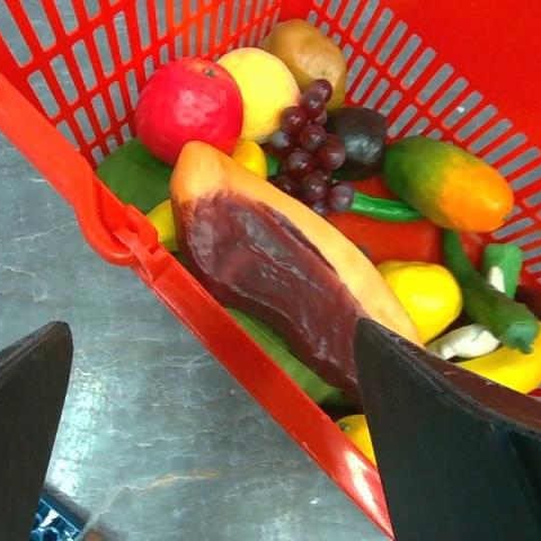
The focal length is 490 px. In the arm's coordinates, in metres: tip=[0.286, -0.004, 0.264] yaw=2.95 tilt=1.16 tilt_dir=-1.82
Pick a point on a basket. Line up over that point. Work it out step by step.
Basket: pixel (71, 169)
Where the gripper would land: (203, 342)
Error right in the picture: about -0.048 m
Error up in the picture: about 0.056 m
Picture right, in the arm's axes = (cos(yaw), sin(yaw)) = (cos(2.95), sin(2.95)) = (-0.982, 0.190)
Picture up, in the arm's axes = (-sin(yaw), cos(yaw)) = (-0.190, -0.982)
Move = error right * picture right + error up * picture up = -0.048 * (-0.982, 0.190) + 0.056 * (-0.190, -0.982) = (0.036, -0.064) m
New position = tip + move = (0.286, -0.004) + (0.036, -0.064) = (0.322, -0.068) m
Length of the move = sqrt(0.036^2 + (-0.064)^2) = 0.073 m
Lined up before moving (within 0.02 m)? 0.073 >= 0.02, so no
